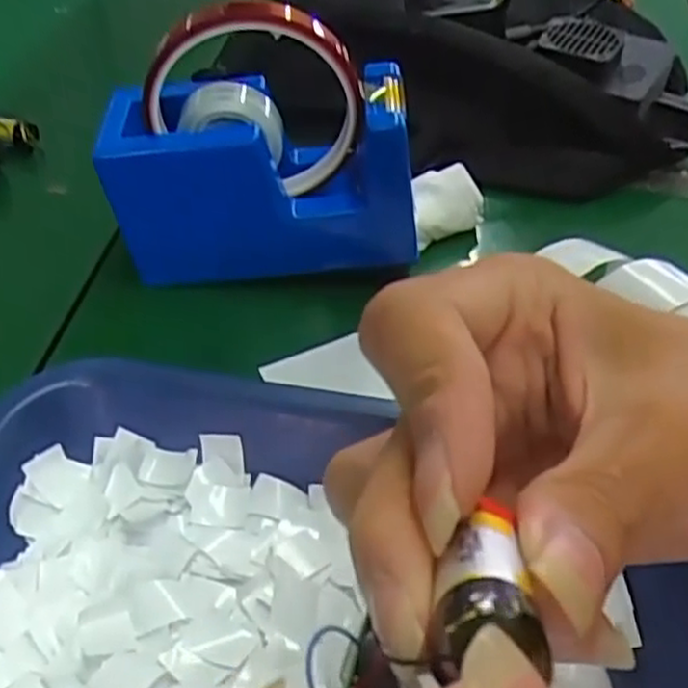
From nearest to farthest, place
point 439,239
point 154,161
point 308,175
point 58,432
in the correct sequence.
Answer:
point 58,432 < point 154,161 < point 308,175 < point 439,239

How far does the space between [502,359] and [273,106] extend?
20.1 cm

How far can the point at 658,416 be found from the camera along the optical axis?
0.14 meters

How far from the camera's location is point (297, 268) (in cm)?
34.9

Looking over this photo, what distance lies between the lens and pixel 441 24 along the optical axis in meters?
0.41

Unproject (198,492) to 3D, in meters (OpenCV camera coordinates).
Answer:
(-0.051, 0.053, 0.269)

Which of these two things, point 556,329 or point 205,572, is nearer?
point 556,329

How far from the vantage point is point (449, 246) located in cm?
38.9

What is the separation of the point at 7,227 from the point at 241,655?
318mm

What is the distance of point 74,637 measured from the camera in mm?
229

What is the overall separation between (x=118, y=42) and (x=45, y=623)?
3.126 ft

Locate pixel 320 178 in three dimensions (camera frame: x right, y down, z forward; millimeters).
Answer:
(-10, -73, 333)

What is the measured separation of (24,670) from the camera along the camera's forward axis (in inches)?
8.89

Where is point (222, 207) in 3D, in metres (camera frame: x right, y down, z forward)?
(-0.052, -0.059, 0.325)

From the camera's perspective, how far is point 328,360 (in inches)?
13.04

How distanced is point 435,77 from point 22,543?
0.32 metres

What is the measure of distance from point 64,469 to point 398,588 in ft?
0.65

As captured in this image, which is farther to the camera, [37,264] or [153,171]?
[37,264]

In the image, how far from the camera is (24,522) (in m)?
0.26

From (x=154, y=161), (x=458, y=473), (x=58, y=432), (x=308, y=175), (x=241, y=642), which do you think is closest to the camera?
(x=458, y=473)

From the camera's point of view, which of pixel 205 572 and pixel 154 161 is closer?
pixel 205 572

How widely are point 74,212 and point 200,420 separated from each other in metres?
0.22

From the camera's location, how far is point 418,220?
0.37 metres
